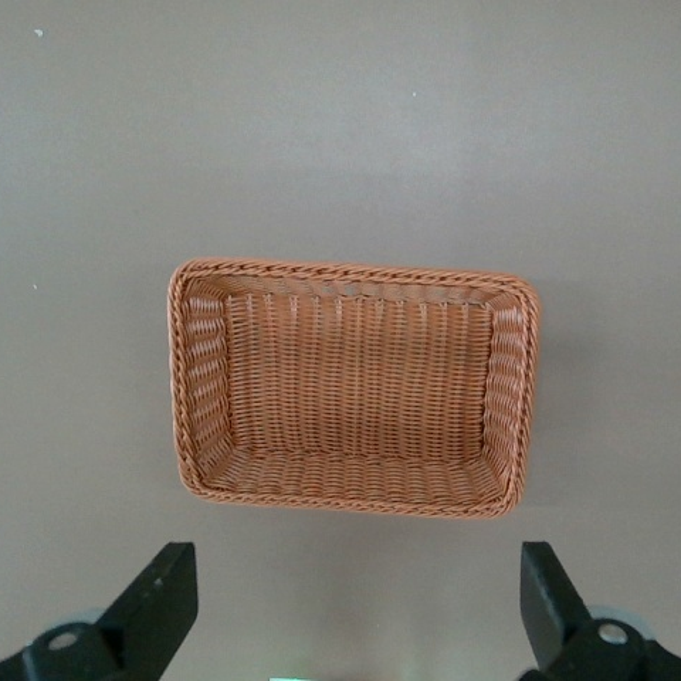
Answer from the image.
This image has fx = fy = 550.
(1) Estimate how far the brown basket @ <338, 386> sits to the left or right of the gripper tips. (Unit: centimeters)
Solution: 5 cm left
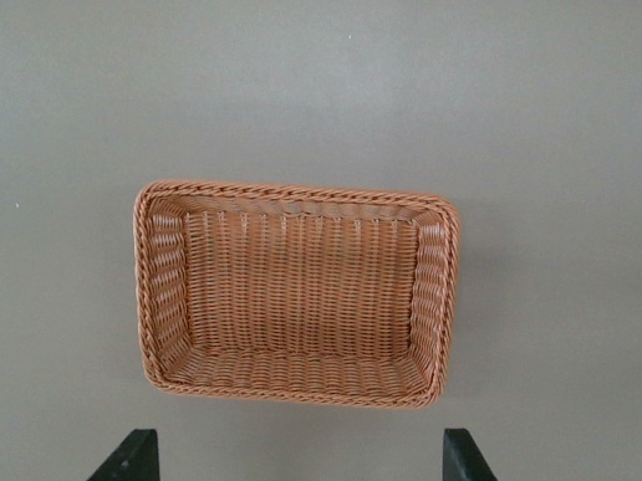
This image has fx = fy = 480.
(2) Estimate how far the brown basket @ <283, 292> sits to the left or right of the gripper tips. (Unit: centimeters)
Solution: 5 cm left
